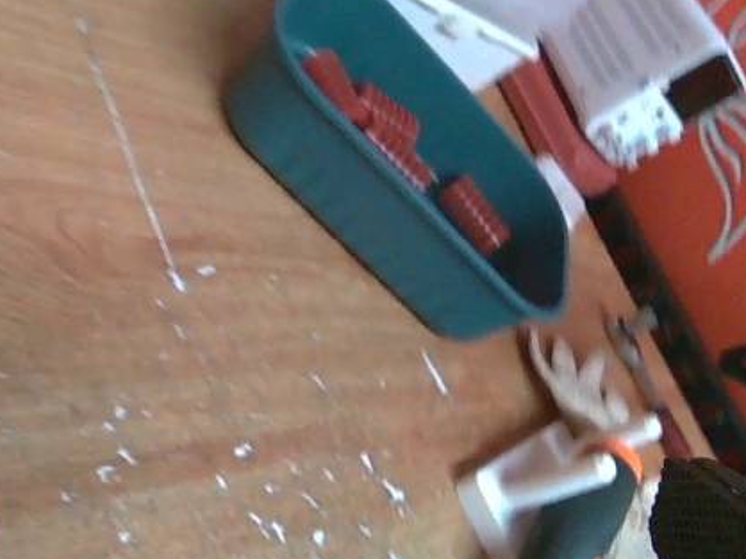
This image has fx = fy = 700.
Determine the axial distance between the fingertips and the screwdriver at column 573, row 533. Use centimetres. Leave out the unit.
17.3
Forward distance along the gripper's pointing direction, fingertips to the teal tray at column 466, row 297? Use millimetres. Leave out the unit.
270
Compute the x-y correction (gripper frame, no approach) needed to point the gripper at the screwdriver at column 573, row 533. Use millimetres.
right: 124 and down: 198
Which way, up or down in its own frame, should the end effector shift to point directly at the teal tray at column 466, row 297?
down
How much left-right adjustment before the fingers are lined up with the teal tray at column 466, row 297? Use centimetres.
right: 8.2
